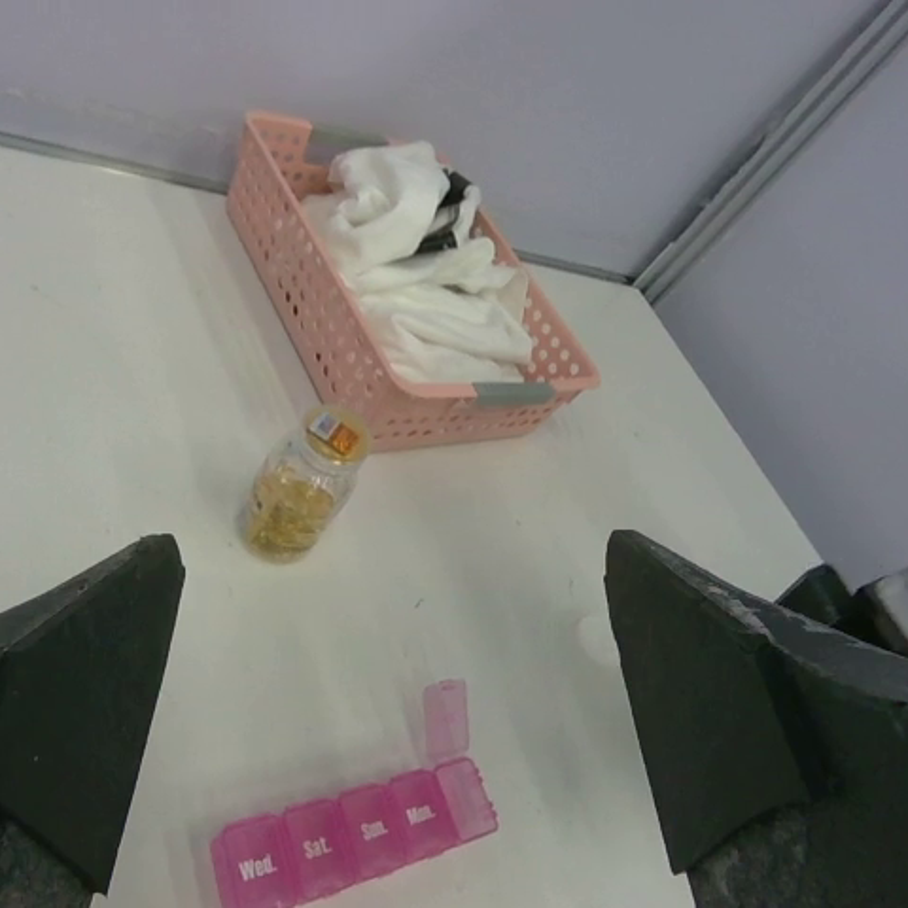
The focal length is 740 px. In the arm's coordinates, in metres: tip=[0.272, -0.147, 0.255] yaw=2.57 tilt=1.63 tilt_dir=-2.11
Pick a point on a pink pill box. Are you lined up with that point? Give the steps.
Pink pill box: pixel (324, 846)
Spot straight below the gripper: (125, 858)
Gap right in the image ≈ 0.080 m
Gap up in the image ≈ 0.009 m
Image right, in the arm's axes = (cos(yaw), sin(yaw)) = (cos(2.57), sin(2.57)) = (-0.841, 0.541)
Image up, in the arm's axes = (-sin(yaw), cos(yaw)) = (-0.541, -0.841)
Move = gap right · image right + gap up · image up = 0.080 · (-0.841, 0.541) + 0.009 · (-0.541, -0.841) = (-0.072, 0.036) m
Goal = tip + move = (0.272, -0.147) + (-0.072, 0.036) = (0.200, -0.111) m
Distance to move = √((-0.072)² + 0.036²) = 0.080 m
Lined up (within 0.02 m)? 0.080 ≥ 0.02, so no
